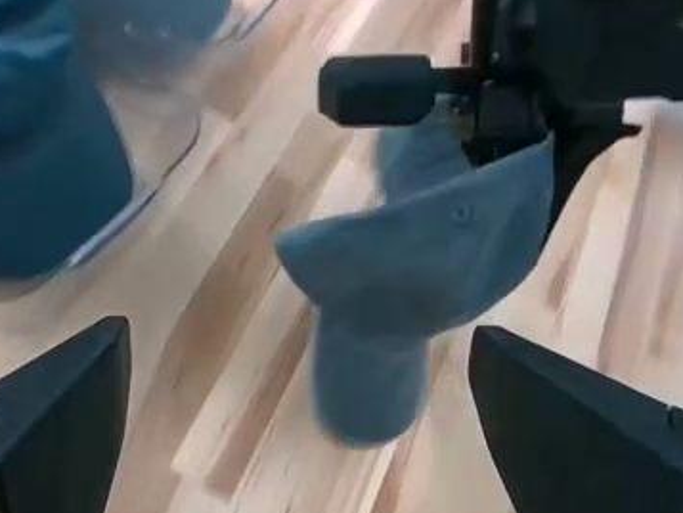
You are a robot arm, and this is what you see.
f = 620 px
**in the picture how much farther away pixel (567, 282) is than pixel (467, 133)
(in centimetres) Answer in JSON.**
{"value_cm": 27.7}

**Is pixel (498, 10) nearer to the camera than pixel (463, 339), or the other way round? Answer in JSON.**
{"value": "pixel (498, 10)"}

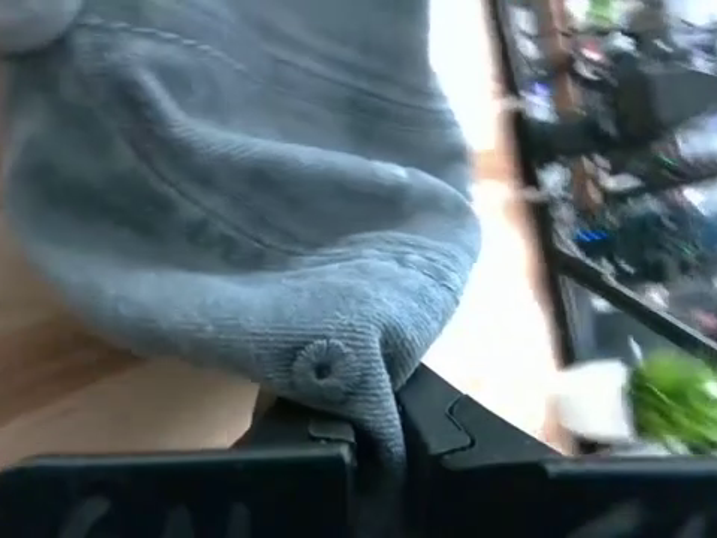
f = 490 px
**in the picture how much farther away pixel (584, 443) is than pixel (368, 449)
(in centimetres) Answer in JSON.**
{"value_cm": 50.4}

**Is pixel (217, 214) nearer to the camera than pixel (644, 100), or the other way round? Answer in JSON.**
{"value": "pixel (217, 214)"}

